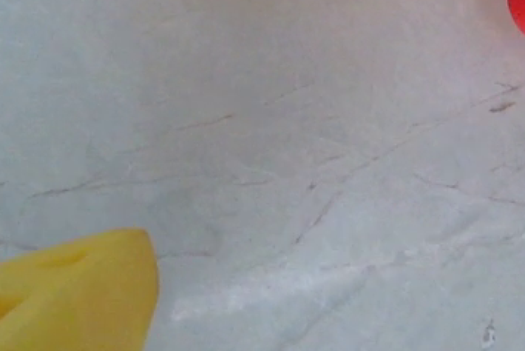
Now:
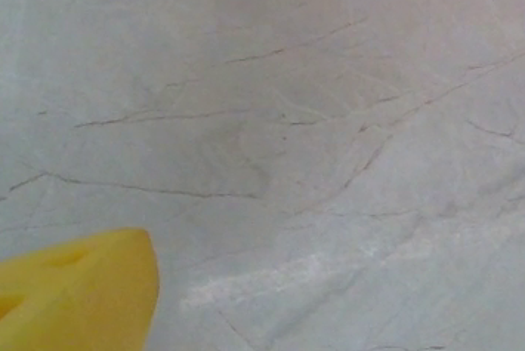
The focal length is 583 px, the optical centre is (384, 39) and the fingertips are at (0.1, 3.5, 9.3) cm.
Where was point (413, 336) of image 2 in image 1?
out of view
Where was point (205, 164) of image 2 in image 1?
[160, 226]
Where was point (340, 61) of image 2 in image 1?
[288, 123]
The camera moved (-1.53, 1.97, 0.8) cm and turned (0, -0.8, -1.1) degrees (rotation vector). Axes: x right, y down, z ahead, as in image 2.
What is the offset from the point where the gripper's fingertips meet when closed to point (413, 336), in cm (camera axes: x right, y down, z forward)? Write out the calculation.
Match in image 1: out of view, so can't triangulate
Depth by eye ~ 19.3 cm
Right of the camera = (x - centre x) * depth / focal length = (413 - 384) * 19.3 / 583 = 1.0 cm
Down from the camera = (y - centre y) * depth / focal length = (336 - 39) * 19.3 / 583 = 9.8 cm
Offset = (right, down, depth) - fingertips = (1.0, 9.8, 19.3) - (0.1, 3.5, 9.3) = (0.9, 6.3, 10.0) cm
Would the fingertips close on that exact spot? no
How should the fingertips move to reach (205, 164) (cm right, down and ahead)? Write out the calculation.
Match in image 1: (160, 226)
Lens distortion: small
With the camera's turn undone = (160, 226) rotated by (0, 0.8, 1.1) degrees = (166, 221)
Shift in y = 221 - 164 = 57 px
Pixels from centre = 221 - 39 = 182 px
Depth = (focal length * move down - pixels from centre * move ahead) / shift = (583 * 1.97 - 182 * 0.8) / 57 = (1148.51 - 145.6) / 57 = 1002.91 / 57 = 17.6 cm
Right of the camera = (x - centre x) * depth / focal length = (205 - 384) * 17.6 / 583 = -5.4 cm
Down from the camera = (y - centre y) * depth / focal length = (164 - 39) * 17.6 / 583 = 3.8 cm
Offset = (right, down, depth) - fingertips = (-5.4, 3.8, 17.6) - (0.1, 3.5, 9.3) = (-5.5, 0.3, 8.3) cm
Would the fingertips close on that exact spot? no
